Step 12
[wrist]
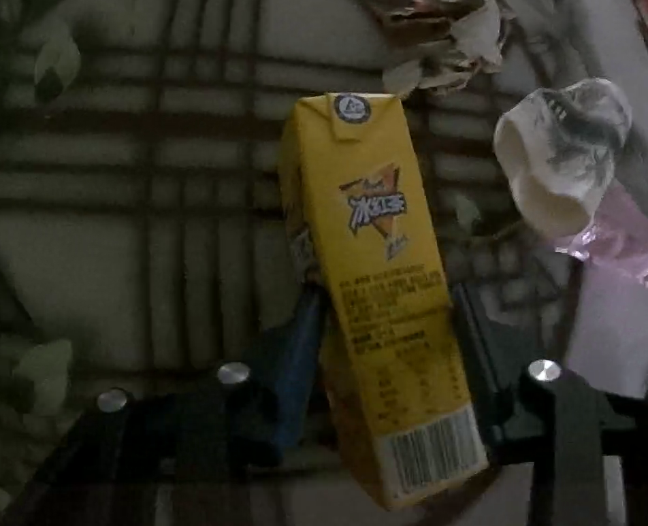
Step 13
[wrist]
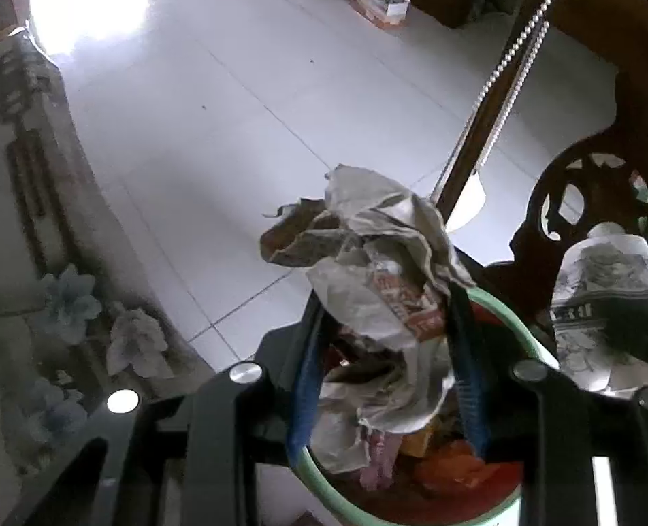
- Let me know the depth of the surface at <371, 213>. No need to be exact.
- Roughly 12 cm.
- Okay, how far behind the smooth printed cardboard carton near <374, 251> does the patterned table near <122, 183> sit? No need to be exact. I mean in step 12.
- 4 cm more distance.
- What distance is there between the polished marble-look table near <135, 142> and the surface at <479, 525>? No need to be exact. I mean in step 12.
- Roughly 25 cm in a straight line.
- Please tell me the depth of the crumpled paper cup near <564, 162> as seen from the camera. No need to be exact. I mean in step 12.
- That's 17 cm.
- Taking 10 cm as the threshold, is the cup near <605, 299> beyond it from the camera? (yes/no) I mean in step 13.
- Yes
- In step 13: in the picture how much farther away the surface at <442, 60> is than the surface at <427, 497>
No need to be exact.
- 138 cm more distance.
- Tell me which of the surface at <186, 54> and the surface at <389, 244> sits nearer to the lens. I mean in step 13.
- The surface at <389, 244>, it seems.
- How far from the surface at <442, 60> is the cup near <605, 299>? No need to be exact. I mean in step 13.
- Around 188 cm, point to point.
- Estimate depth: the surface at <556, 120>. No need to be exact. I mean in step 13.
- I'd say 159 cm.
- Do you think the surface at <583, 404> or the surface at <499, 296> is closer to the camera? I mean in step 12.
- That's the surface at <583, 404>.
